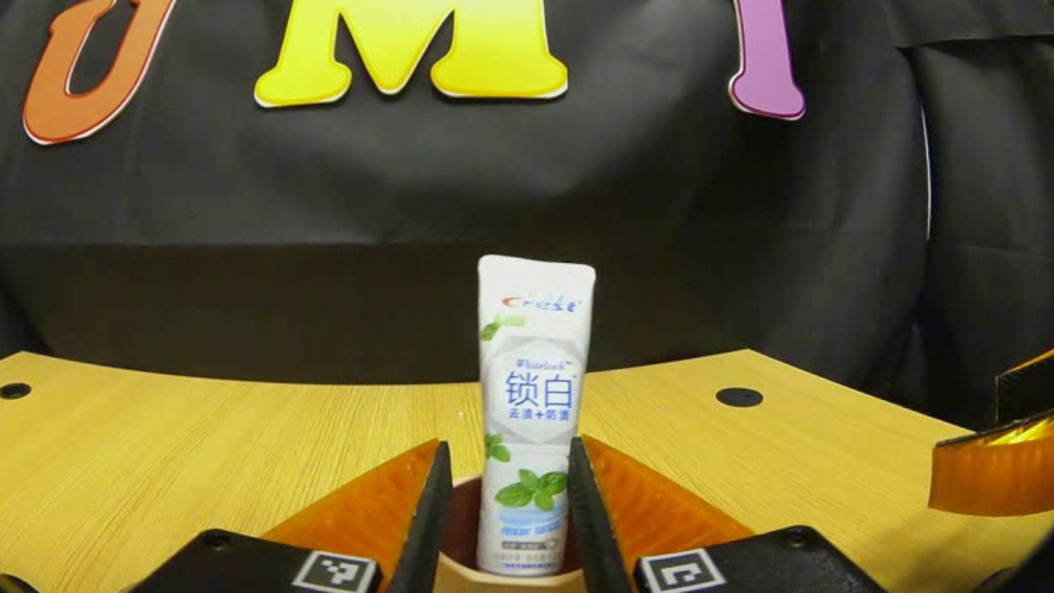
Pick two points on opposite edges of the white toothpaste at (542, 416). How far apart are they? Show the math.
Real size ≈ 2.9 cm
Edges: (482, 416), (579, 417)
Size in the image = √((579 - 482)² + (417 - 416)²) = 97 px
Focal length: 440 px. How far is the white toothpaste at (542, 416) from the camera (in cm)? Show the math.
Distance = focal length × real size / size in the image = 440 × 2.9 / 97 = 13.2 cm
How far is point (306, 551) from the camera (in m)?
0.06
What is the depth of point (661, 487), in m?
0.10
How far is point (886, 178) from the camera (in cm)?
52.9
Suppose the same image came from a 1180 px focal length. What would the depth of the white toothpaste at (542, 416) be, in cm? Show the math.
Distance = focal length × real size / size in the image = 1180 × 2.9 / 97 = 35.3 cm
